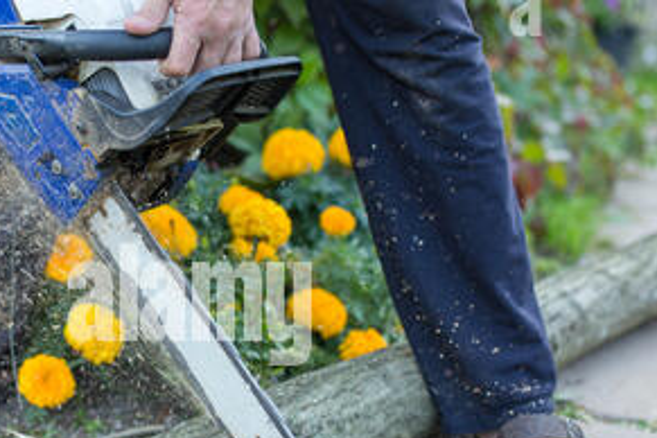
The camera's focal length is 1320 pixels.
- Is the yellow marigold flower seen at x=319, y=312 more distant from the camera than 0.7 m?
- Yes.
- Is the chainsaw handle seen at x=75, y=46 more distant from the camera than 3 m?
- No.
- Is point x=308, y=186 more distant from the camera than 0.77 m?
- Yes.
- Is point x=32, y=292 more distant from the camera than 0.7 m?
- Yes.
